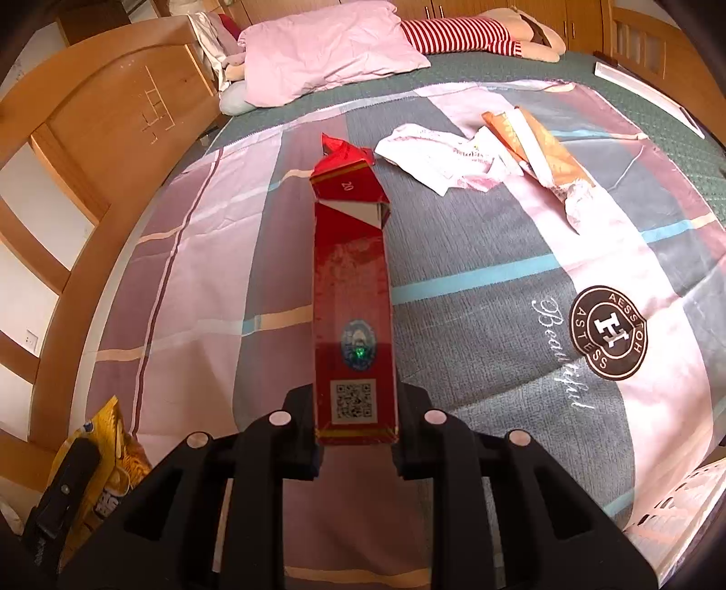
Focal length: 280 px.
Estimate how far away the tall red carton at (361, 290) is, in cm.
8.4
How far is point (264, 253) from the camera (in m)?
0.28
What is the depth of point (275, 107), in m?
0.60
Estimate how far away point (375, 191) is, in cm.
9.2
